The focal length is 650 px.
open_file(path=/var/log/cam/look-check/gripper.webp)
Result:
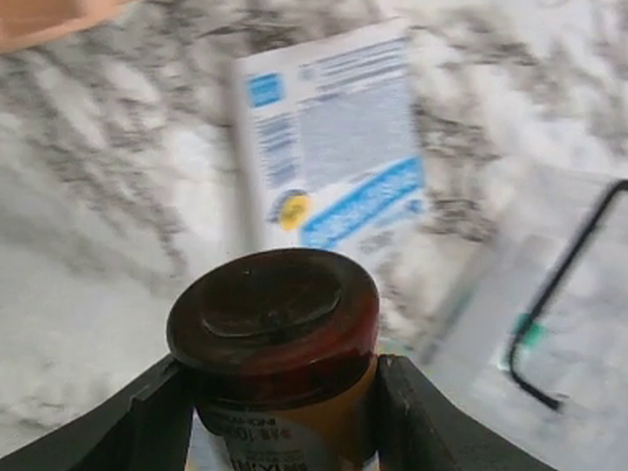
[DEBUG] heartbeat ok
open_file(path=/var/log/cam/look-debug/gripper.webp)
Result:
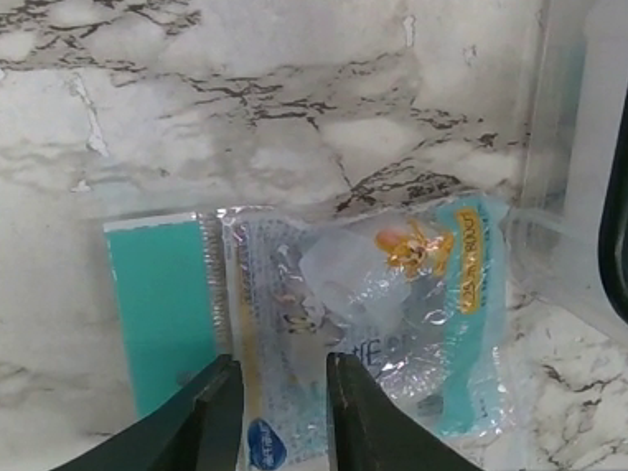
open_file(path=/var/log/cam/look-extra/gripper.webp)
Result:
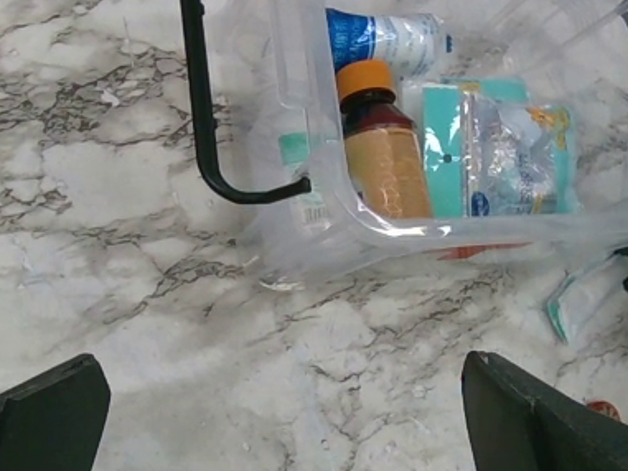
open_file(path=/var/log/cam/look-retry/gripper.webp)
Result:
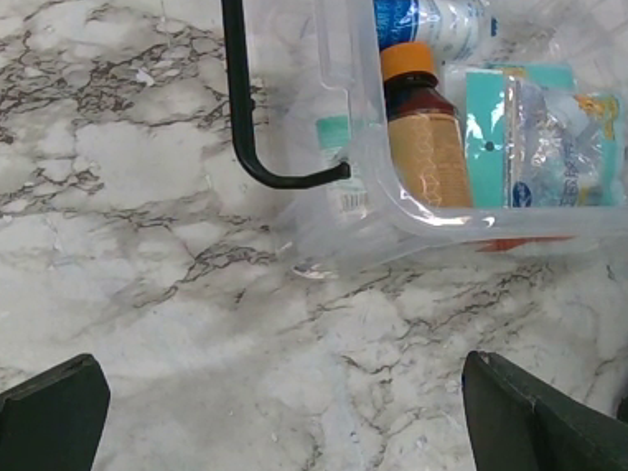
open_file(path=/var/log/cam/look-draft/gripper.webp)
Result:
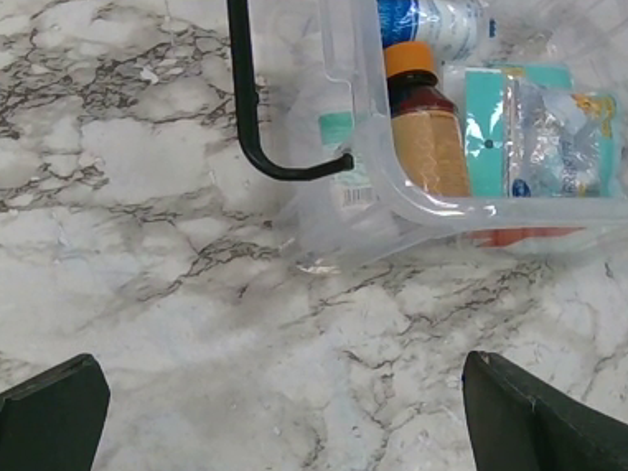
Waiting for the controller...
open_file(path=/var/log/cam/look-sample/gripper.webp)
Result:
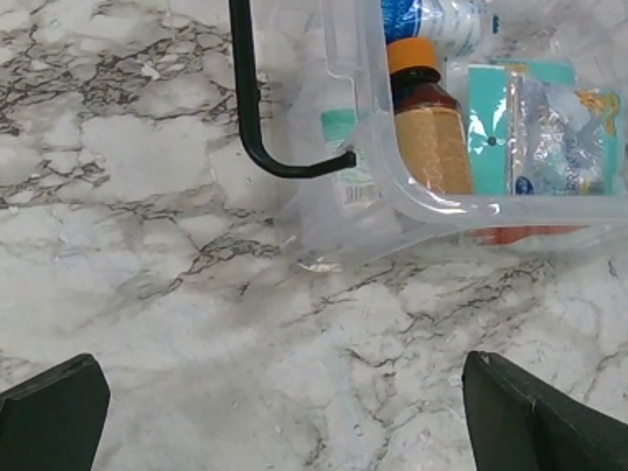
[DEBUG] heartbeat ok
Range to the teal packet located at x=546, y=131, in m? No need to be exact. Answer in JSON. {"answer_m": 0.34}
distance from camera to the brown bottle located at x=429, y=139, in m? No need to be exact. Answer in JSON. {"answer_m": 0.31}
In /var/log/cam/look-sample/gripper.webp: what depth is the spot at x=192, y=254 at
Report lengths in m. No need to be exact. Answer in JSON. {"answer_m": 0.30}
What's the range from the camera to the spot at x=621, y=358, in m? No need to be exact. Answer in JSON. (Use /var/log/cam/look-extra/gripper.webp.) {"answer_m": 0.40}
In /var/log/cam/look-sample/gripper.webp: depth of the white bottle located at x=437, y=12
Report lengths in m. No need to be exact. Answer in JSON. {"answer_m": 0.34}
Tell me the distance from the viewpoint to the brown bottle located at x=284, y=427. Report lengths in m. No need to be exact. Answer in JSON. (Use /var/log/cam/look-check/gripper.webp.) {"answer_m": 0.12}
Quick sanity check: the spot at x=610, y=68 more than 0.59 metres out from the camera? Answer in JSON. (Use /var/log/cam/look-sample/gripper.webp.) {"answer": false}
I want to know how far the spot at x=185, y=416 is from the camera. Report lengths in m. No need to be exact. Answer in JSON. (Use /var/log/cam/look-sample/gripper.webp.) {"answer_m": 0.28}
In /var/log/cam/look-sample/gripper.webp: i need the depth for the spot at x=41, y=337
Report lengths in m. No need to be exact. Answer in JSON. {"answer_m": 0.27}
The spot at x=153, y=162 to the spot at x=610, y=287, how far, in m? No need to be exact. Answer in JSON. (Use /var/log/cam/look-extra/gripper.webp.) {"answer_m": 0.29}
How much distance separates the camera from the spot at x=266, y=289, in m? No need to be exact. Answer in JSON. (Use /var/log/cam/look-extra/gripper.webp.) {"answer_m": 0.32}
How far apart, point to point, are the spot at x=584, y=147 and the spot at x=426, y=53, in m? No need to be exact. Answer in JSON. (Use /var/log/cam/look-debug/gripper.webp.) {"answer_m": 0.04}
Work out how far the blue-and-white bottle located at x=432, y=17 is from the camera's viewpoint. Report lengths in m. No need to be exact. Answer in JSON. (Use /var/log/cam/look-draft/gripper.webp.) {"answer_m": 0.34}
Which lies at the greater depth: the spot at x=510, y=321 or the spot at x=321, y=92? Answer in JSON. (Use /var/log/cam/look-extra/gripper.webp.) {"answer": "spot at x=510, y=321"}
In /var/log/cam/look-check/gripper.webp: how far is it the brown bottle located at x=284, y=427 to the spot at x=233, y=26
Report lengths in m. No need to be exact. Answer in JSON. {"answer_m": 0.18}
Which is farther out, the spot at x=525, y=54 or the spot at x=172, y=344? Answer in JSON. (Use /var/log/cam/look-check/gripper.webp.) {"answer": "spot at x=525, y=54"}
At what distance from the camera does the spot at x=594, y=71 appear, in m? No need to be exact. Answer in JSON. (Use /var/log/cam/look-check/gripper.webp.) {"answer_m": 0.40}
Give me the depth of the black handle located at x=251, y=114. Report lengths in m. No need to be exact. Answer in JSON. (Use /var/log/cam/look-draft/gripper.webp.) {"answer_m": 0.24}
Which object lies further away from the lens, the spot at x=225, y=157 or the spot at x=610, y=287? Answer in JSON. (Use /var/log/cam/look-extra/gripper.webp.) {"answer": "spot at x=610, y=287"}
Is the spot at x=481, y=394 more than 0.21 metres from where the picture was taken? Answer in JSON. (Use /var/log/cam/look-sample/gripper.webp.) {"answer": false}
